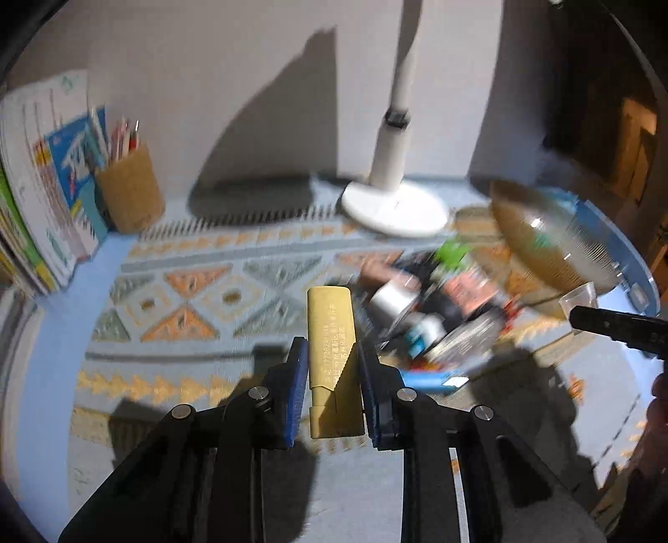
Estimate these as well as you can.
From the lens, point column 181, row 87 is about 25.0 cm away.
The Euclidean distance from the brown pencil cup @ column 132, row 194 to point column 184, row 144 measures 11.7 cm.
The camera is separated from point column 184, row 144 by 31.8 cm.
The brown pencil cup @ column 132, row 194 appears at a camera distance of 26.9 cm.
Measured from the camera, point column 218, row 125 is 31.2 cm away.
From the viewpoint of this photo, point column 142, row 120 is 26.4 cm away.
